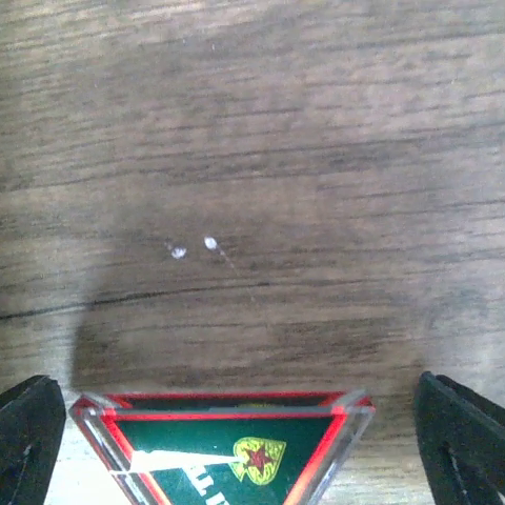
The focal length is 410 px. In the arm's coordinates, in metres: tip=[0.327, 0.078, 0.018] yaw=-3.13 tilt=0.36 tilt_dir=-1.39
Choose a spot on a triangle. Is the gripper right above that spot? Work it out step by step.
Triangle: pixel (223, 447)
Spot straight below the gripper: (239, 393)
Offset right in the image ≈ -0.004 m
Offset up in the image ≈ -0.013 m
Image right, in the arm's axes = (cos(yaw), sin(yaw)) = (cos(-3.13), sin(-3.13)) = (-1.000, -0.012)
Image up, in the arm's axes = (-sin(yaw), cos(yaw)) = (0.012, -1.000)
Move = offset right * image right + offset up * image up = -0.004 * (-1.000, -0.012) + (-0.013) * (0.012, -1.000) = (0.004, 0.013) m
Goal = tip + move = (0.327, 0.078) + (0.004, 0.013) = (0.331, 0.091) m
Length of the move = sqrt(0.004^2 + 0.013^2) = 0.014 m
Lined up (within 0.02 m)? 0.014 < 0.02, so yes
